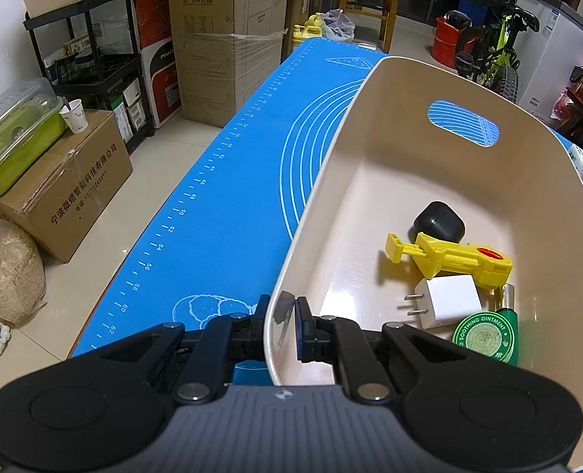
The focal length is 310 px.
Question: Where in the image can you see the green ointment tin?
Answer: (x=484, y=338)

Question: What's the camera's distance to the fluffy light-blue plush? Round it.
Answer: Not in view

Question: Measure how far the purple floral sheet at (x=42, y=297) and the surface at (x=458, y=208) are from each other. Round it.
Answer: Not in this picture

